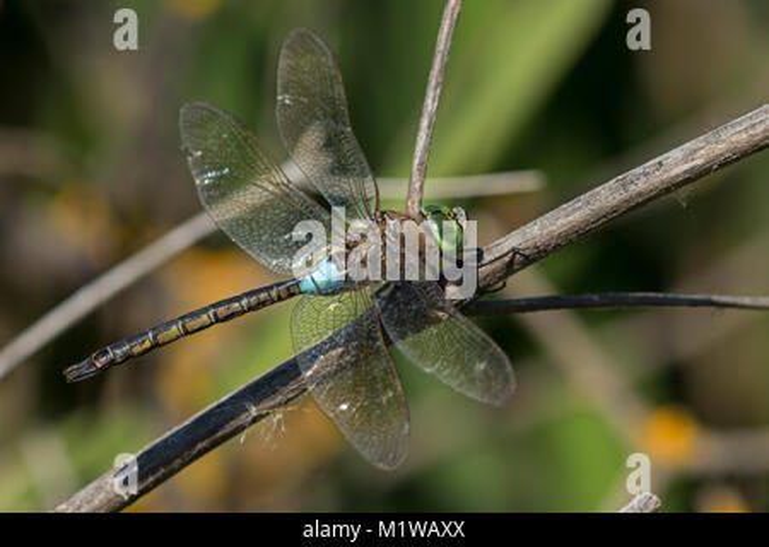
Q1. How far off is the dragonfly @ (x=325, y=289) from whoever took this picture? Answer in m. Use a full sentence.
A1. In this image, the depth of the dragonfly @ (x=325, y=289) is roughly 0.223 m.

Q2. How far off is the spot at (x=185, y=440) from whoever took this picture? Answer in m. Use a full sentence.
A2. In this image, the depth of the spot at (x=185, y=440) is roughly 0.190 m.

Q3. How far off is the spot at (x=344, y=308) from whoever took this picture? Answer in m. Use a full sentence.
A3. In this image, the depth of the spot at (x=344, y=308) is roughly 0.220 m.

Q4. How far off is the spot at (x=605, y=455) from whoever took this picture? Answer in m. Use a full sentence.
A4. In this image, the depth of the spot at (x=605, y=455) is roughly 0.297 m.

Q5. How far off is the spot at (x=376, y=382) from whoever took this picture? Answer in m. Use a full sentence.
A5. In this image, the depth of the spot at (x=376, y=382) is roughly 0.212 m.

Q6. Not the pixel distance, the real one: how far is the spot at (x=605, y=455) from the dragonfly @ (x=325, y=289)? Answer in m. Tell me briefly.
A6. Straight-line distance, the spot at (x=605, y=455) to the dragonfly @ (x=325, y=289): 0.101 m.

